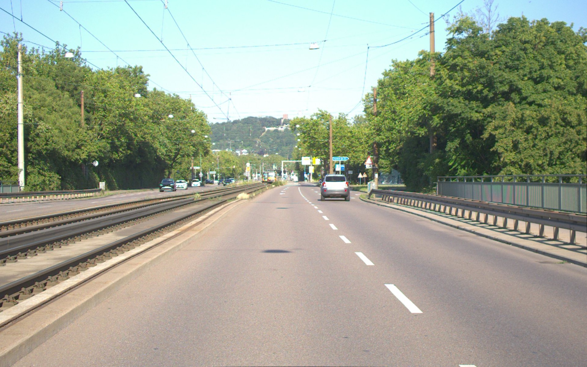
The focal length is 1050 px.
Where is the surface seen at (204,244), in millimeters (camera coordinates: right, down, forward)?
(-1788, 1330, 21672)

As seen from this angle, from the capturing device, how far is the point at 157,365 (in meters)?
8.35

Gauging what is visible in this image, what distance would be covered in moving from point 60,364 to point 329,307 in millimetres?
4125

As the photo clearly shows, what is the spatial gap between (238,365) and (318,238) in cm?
1549

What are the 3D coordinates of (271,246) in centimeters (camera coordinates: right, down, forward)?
(-41, 134, 2119)

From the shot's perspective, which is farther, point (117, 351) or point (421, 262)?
point (421, 262)

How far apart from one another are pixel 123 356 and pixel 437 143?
218ft

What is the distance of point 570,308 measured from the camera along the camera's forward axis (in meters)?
12.0

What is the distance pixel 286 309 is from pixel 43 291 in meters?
3.31

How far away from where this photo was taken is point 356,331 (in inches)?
396

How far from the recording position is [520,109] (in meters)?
56.5

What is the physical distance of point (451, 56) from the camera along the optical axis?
212 feet

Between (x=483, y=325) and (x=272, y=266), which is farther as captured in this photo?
(x=272, y=266)

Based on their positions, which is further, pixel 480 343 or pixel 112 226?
pixel 112 226

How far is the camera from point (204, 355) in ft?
28.7

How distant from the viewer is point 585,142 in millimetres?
52824

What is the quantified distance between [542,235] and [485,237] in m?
1.44

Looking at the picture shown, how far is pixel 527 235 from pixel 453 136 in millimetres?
50519

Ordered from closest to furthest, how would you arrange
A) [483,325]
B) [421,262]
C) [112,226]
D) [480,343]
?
[480,343], [483,325], [421,262], [112,226]

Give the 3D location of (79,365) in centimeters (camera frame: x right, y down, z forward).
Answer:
(-168, 147, 833)

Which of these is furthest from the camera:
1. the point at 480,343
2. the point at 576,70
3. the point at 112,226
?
the point at 576,70

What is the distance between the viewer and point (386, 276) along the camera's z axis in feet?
50.2

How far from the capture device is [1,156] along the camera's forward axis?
7778 cm
